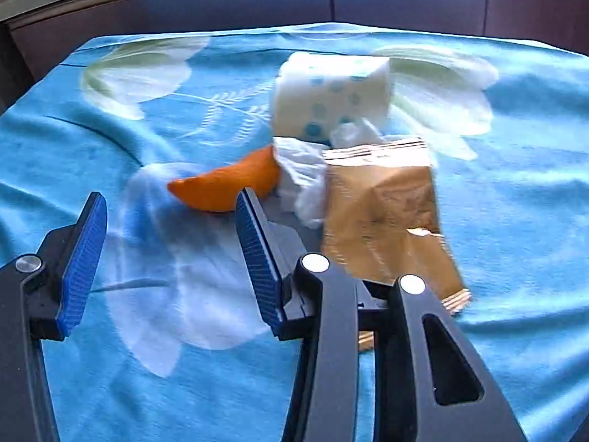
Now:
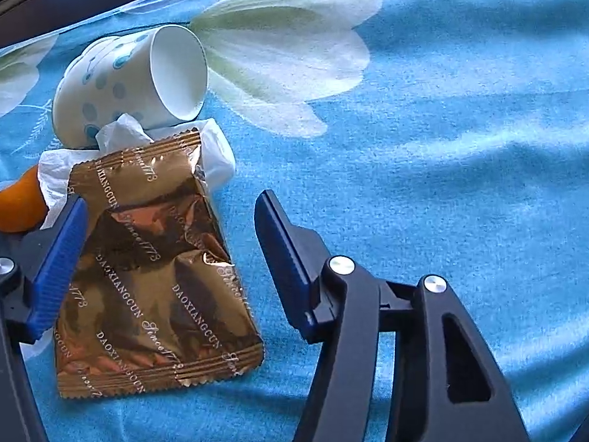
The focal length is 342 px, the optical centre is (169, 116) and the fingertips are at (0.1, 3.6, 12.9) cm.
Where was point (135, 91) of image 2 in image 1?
[369, 102]
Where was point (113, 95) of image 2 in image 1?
[348, 101]
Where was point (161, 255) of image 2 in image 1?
[401, 227]
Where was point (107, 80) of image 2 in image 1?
[343, 88]
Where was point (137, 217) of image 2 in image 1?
[391, 196]
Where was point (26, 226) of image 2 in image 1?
[235, 206]
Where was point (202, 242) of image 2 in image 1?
[427, 218]
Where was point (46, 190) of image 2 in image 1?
[293, 172]
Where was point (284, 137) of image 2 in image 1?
[450, 157]
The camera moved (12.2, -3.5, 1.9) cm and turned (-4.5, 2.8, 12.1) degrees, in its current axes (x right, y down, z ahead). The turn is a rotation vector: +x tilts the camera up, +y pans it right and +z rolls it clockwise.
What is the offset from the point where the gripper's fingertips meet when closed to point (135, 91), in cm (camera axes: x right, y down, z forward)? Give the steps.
In image 1: (369, 102)
Lens distortion: too large to triangulate
Depth ~ 16.5 cm
Right of the camera = (x - centre x) * depth / focal length = (135 - 169) * 16.5 / 342 = -1.6 cm
Down from the camera = (y - centre y) * depth / focal length = (91 - 116) * 16.5 / 342 = -1.2 cm
Offset = (right, down, depth) - fingertips = (-1.6, -1.2, 16.5) - (0.1, 3.6, 12.9) = (-1.7, -4.8, 3.6) cm
Between the fingers? no
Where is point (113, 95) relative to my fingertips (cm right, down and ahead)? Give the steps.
In image 1: (348, 101)
Lens distortion: too large to triangulate
Depth ~ 17.2 cm
Right of the camera = (x - centre x) * depth / focal length = (113 - 169) * 17.2 / 342 = -2.8 cm
Down from the camera = (y - centre y) * depth / focal length = (95 - 116) * 17.2 / 342 = -1.1 cm
Offset = (right, down, depth) - fingertips = (-2.8, -1.1, 17.2) - (0.1, 3.6, 12.9) = (-2.9, -4.7, 4.3) cm
Between the fingers? no
